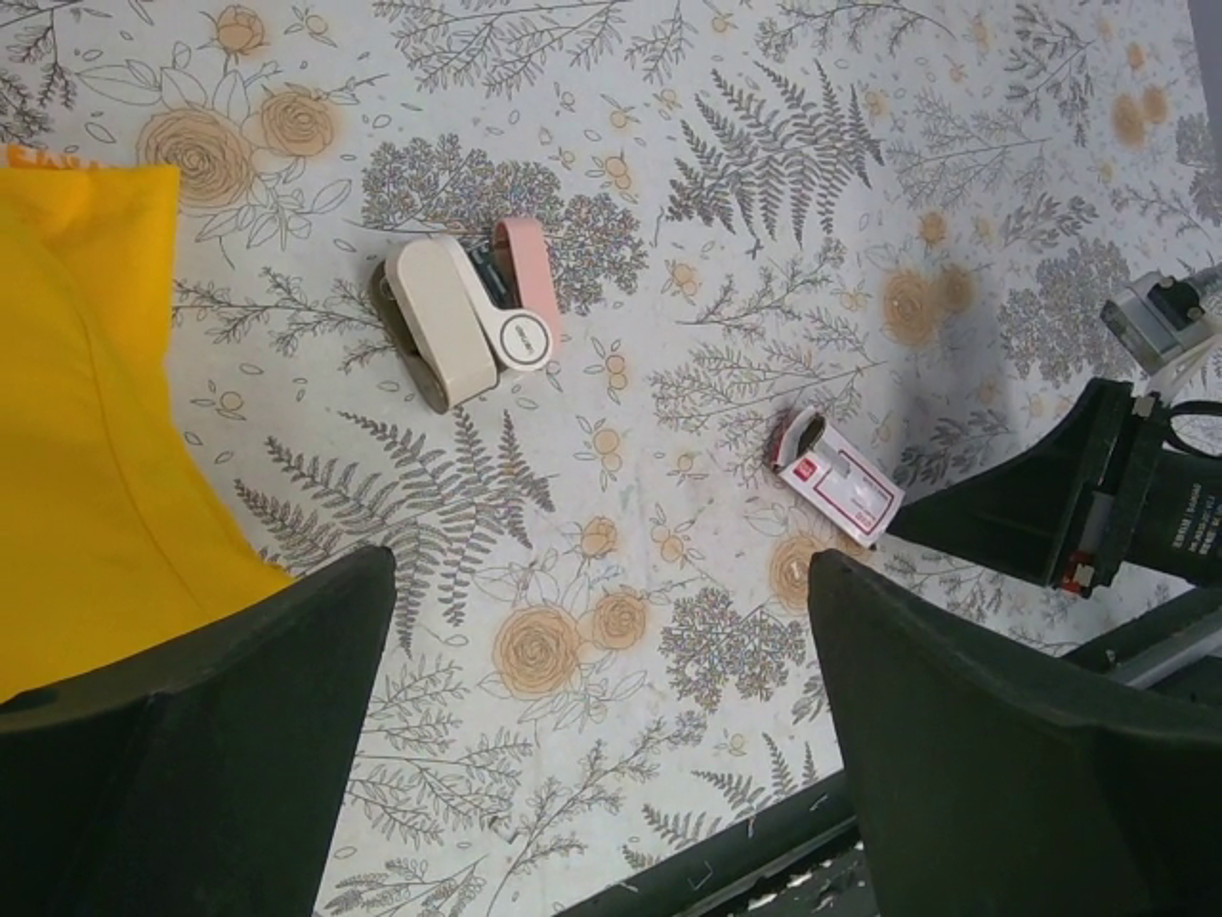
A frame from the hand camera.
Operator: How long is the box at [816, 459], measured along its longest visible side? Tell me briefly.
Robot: It's 7.7 centimeters long.
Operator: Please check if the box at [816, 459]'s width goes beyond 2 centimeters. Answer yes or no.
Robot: Yes.
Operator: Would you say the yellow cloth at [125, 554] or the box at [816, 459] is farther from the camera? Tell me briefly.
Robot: That's the box.
